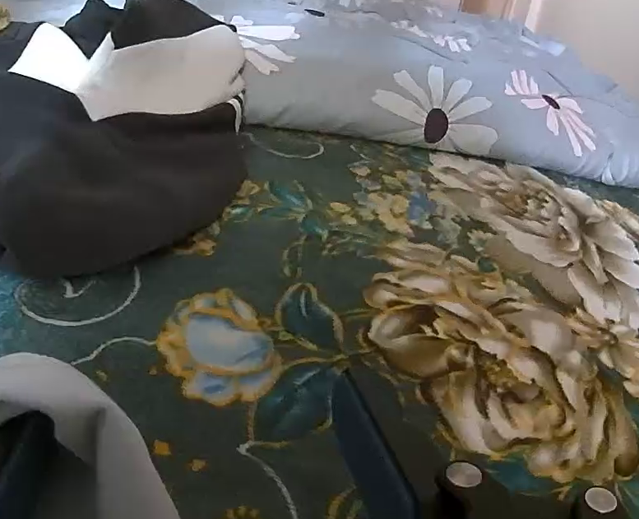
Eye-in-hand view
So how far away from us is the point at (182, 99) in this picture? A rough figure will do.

Roughly 43 centimeters.

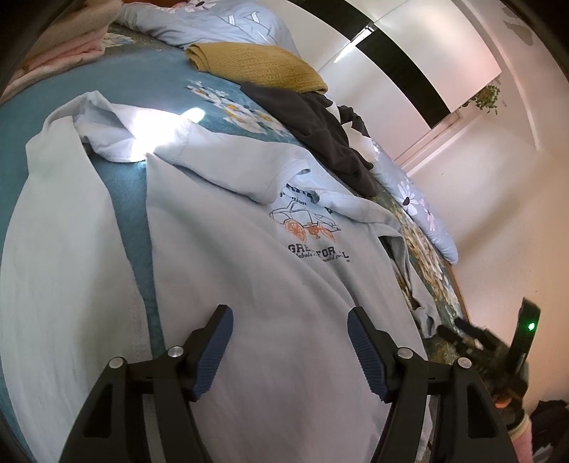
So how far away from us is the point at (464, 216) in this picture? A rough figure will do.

Roughly 188 centimeters.

